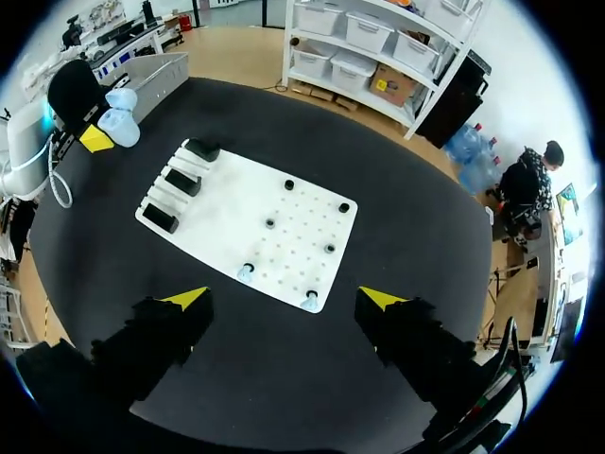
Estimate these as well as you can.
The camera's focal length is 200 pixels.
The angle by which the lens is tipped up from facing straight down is 19°.
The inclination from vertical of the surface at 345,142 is 90°.
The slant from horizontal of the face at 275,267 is 0°.
